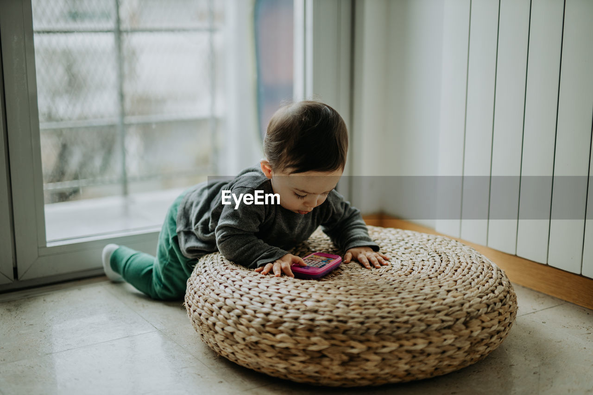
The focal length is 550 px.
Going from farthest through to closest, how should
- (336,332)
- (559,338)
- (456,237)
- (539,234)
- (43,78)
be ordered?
(43,78), (456,237), (539,234), (559,338), (336,332)

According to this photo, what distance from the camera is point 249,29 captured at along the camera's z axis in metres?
1.97

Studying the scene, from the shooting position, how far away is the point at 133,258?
1363 millimetres

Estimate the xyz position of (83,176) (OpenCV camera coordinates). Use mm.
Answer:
(-800, -78, 2045)

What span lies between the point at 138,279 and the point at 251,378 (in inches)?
20.0

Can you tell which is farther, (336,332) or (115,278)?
(115,278)

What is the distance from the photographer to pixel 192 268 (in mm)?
1261

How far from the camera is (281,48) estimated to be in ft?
5.94

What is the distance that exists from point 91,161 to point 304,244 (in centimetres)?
119

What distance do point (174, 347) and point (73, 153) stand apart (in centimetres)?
123

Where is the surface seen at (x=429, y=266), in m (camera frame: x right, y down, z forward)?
(0.27, 0.14, 1.11)

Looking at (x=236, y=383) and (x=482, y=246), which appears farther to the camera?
(x=482, y=246)

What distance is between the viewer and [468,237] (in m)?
1.48

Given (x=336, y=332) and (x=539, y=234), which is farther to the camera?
(x=539, y=234)

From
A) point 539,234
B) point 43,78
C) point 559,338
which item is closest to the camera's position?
point 559,338

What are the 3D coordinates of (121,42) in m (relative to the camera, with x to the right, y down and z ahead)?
(-0.68, -0.60, 2.12)

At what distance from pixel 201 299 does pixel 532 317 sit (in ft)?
2.37

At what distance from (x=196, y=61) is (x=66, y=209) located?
0.86m

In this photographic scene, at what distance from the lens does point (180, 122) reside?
7.76 ft

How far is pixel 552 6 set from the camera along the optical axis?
1202 millimetres

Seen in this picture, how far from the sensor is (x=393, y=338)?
0.84 meters

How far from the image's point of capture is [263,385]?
3.01 ft

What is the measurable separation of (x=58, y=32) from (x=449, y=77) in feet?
4.04
